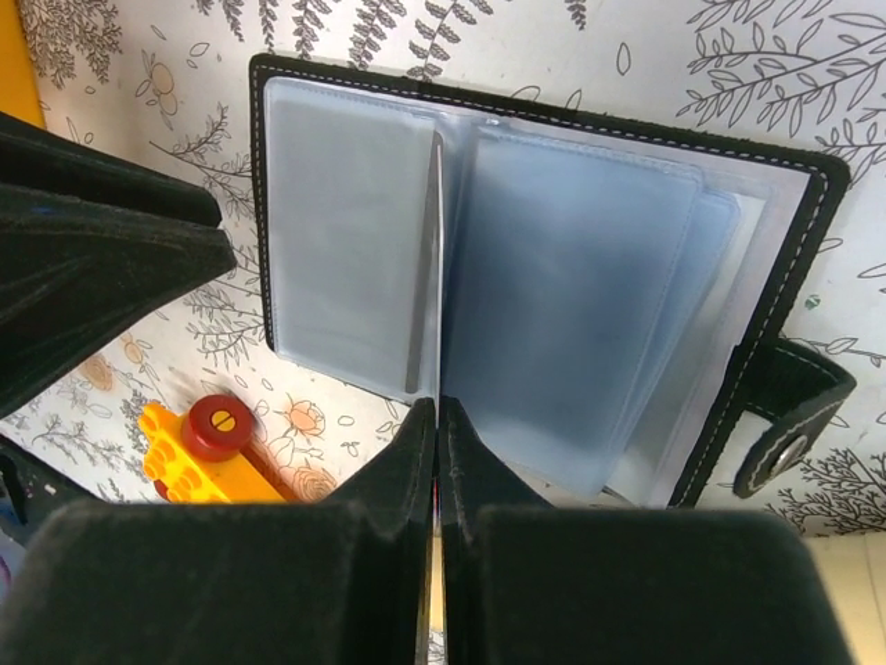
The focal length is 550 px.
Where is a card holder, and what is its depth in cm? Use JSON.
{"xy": [586, 276], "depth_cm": 13.4}
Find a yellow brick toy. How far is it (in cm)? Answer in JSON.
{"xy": [195, 463], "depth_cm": 22.4}
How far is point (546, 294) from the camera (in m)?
0.140
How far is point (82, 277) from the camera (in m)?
0.136
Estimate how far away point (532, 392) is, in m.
0.153
